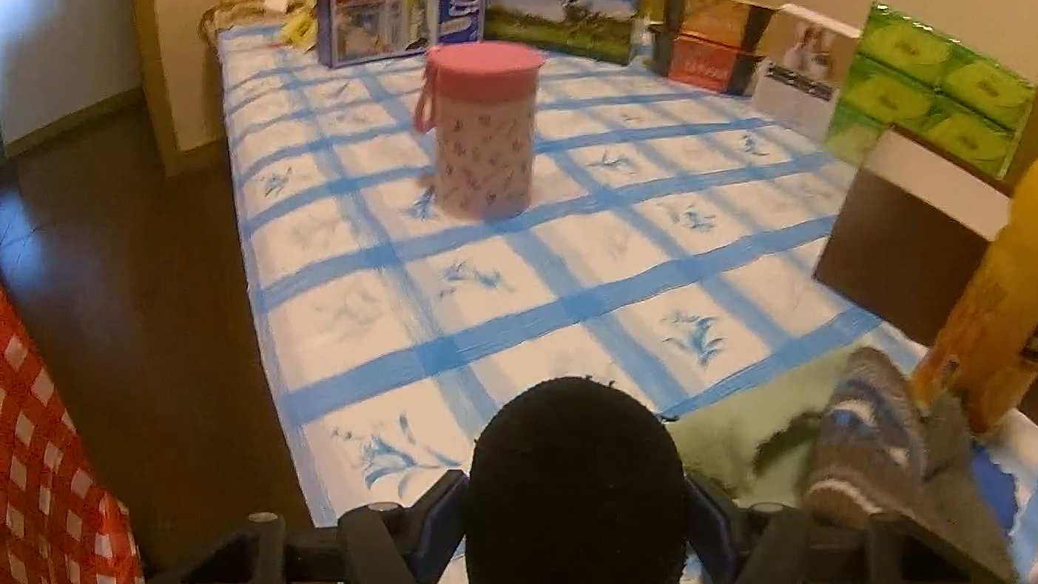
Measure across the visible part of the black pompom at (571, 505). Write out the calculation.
Physical span ≈ 5.5 cm
Endpoints: (464, 505), (691, 505)
Apparent span = 691 − 464 = 227 px
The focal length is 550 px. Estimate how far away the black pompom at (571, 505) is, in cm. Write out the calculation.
Distance = focal length × physical span / apparent span = 550 × 5.5 / 227 = 13.3 cm
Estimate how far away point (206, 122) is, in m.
1.329
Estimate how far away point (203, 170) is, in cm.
143.2
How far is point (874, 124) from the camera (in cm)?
66.9
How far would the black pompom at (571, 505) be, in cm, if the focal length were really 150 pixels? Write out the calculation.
Distance = focal length × physical span / apparent span = 150 × 5.5 / 227 = 3.6 cm
